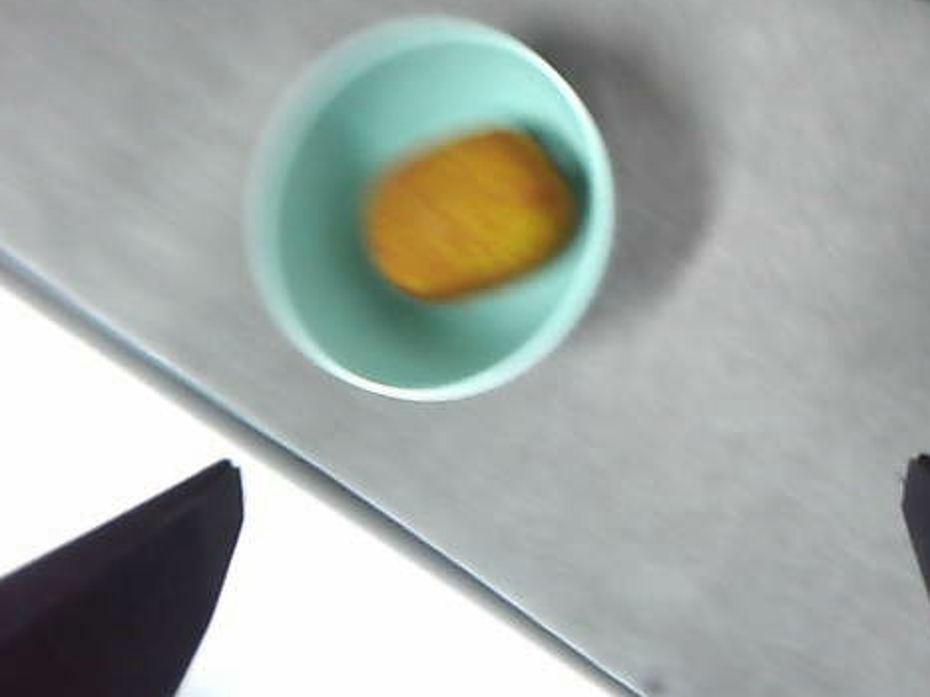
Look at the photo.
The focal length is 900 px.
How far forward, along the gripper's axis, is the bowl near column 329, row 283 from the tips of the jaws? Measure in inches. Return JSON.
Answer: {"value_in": 7.2}
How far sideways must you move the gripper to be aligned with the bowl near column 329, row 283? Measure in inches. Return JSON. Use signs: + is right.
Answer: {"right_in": -3.3}
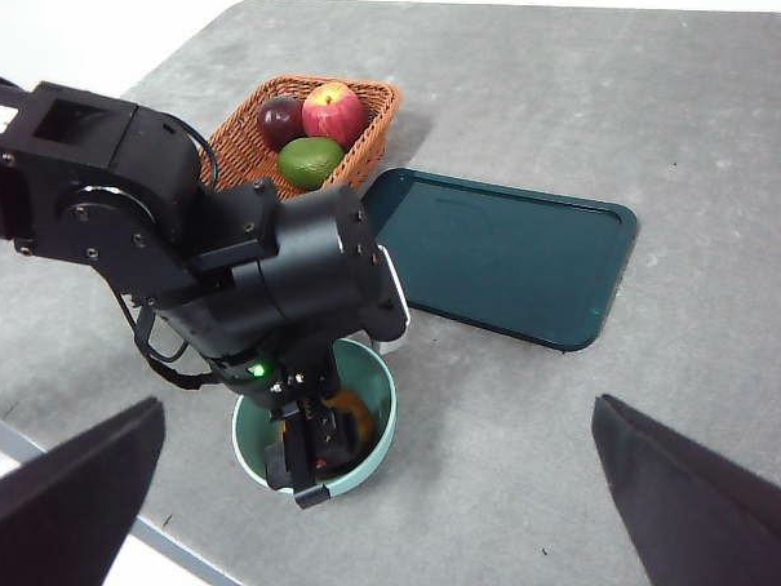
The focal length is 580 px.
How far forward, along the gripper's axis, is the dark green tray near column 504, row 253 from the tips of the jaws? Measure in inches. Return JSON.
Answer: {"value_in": 15.6}
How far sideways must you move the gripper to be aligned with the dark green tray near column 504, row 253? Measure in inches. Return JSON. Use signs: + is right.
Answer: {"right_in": 4.5}
